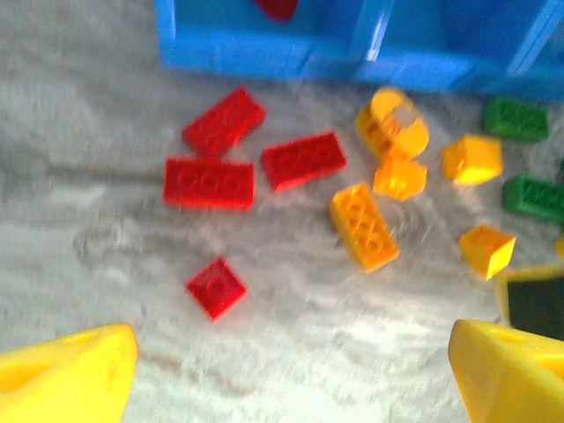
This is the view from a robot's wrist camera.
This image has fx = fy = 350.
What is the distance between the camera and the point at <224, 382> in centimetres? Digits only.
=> 24.2
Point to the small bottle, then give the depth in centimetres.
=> not in the image
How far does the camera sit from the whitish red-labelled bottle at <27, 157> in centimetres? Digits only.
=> no whitish red-labelled bottle in this image
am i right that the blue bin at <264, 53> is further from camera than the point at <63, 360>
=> yes
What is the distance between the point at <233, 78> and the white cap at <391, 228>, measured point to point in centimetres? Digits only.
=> not in frame
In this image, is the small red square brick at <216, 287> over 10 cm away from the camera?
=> yes
